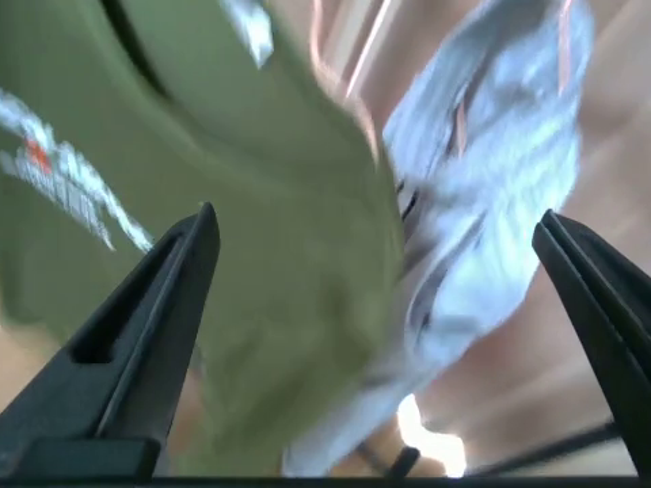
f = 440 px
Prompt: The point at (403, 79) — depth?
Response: 769 millimeters

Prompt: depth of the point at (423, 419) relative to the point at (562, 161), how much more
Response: 937 millimeters

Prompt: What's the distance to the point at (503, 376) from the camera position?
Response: 943 millimeters

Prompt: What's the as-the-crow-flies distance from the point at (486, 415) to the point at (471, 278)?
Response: 879 millimeters

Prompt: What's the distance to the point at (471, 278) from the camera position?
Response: 312 millimeters

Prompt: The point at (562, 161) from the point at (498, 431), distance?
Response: 948 millimeters

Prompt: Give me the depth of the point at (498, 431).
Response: 1044 millimeters

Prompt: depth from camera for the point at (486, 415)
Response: 1046 millimeters

